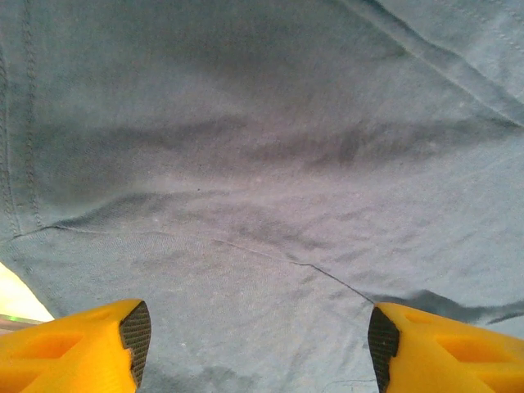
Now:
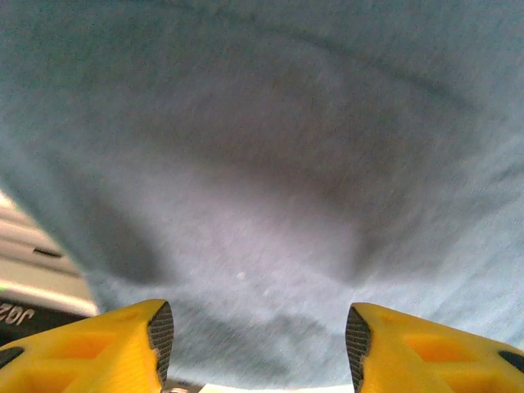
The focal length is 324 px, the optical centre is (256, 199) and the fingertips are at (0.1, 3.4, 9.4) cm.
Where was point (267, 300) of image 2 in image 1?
[199, 358]
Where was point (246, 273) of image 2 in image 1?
[187, 342]
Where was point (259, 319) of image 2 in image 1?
[194, 372]
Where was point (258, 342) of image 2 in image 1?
[194, 387]
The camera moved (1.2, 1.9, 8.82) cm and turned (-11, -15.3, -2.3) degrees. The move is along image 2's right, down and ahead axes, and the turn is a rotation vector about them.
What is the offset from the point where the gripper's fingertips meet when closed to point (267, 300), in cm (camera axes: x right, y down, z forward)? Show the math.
Match in image 1: (199, 358)
Lens distortion: small, but there's too little parallax to triangulate reliably
Estimated depth: about 10.8 cm
Right of the camera = (x - centre x) * depth / focal length = (267 - 256) * 10.8 / 324 = 0.4 cm
Down from the camera = (y - centre y) * depth / focal length = (300 - 199) * 10.8 / 324 = 3.4 cm
From the fingertips = (right, down, depth) - fingertips = (0.4, 3.4, 10.8) - (0.1, 3.4, 9.4) = (0.3, 0.0, 1.4) cm
Is that point where the fingertips would close? maybe
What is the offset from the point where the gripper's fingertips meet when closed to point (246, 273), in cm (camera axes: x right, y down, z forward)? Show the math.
Match in image 1: (187, 342)
Lens distortion: small
Without the rotation = (187, 342) rotated by (11, 15.3, 2.3) degrees = (272, 269)
Parallax in x = 272 - 246 = 26 px
Pixels from centre = 272 - 256 = 16 px
Depth = (focal length * move right - pixels from centre * move ahead) / parallax = (324 * 1.2 - 16 * 8.82) / 26 = (388.8 - 141.12) / 26 = 247.68 / 26 = 9.5 cm
Right of the camera = (x - centre x) * depth / focal length = (246 - 256) * 9.5 / 324 = -0.3 cm
Down from the camera = (y - centre y) * depth / focal length = (273 - 199) * 9.5 / 324 = 2.2 cm
From the fingertips = (right, down, depth) - fingertips = (-0.3, 2.2, 9.5) - (0.1, 3.4, 9.4) = (-0.4, -1.2, 0.1) cm
Is that point where the fingertips would close? maybe
